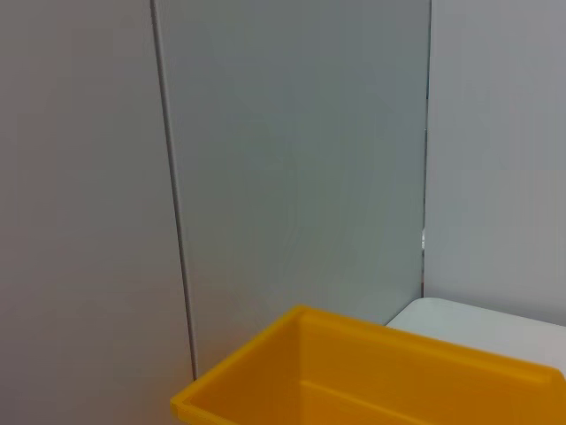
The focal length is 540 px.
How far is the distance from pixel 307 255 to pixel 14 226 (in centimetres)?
26.7

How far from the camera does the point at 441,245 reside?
683 mm

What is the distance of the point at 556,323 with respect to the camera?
24.72 inches

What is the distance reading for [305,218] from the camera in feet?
1.543

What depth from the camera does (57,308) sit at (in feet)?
0.939

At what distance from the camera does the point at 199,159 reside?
1.169 ft

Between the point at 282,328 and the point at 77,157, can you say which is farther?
the point at 282,328

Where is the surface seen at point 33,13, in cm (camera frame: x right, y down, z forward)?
(-11.5, -9.5, 25.7)

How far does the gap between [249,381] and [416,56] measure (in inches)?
16.63

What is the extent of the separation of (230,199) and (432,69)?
0.364 m

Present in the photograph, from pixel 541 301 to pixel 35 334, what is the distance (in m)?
0.561

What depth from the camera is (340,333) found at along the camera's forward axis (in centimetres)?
39.1

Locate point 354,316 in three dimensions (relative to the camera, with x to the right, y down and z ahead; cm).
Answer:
(8.1, 10.7, 56.7)

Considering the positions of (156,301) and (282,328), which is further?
(282,328)

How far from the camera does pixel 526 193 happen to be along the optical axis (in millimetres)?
612

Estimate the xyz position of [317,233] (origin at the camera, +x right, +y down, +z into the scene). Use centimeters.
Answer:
(3.6, 1.7, 48.8)

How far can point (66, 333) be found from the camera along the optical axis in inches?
11.52

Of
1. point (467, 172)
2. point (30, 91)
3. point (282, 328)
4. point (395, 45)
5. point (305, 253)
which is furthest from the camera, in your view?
point (467, 172)

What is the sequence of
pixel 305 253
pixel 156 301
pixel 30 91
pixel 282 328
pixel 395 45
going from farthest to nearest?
pixel 395 45, pixel 305 253, pixel 282 328, pixel 156 301, pixel 30 91

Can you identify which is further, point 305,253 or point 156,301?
point 305,253

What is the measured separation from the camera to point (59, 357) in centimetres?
29.1

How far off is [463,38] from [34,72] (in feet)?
1.613

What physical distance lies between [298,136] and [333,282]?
15.6 centimetres
